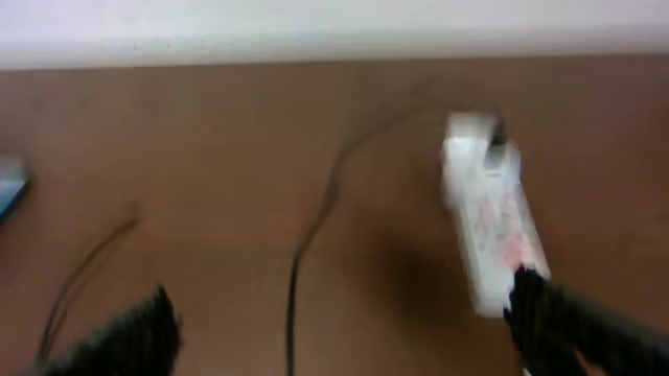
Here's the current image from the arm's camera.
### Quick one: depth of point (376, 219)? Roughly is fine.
From where the picture was taken, point (376, 219) is about 37 cm away.

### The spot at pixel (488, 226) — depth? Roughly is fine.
The spot at pixel (488, 226) lies at roughly 33 cm from the camera.

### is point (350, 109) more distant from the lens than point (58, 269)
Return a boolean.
True

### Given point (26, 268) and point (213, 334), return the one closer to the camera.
Of point (26, 268) and point (213, 334), the one in front from the camera's view is point (213, 334).

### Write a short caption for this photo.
Blurry white object and dark cables on a brown surface

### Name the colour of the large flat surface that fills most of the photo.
Brown

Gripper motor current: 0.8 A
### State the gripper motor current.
0.8 A

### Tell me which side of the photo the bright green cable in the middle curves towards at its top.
The cable in the middle is dark, not bright green, and its top curves towards the right.

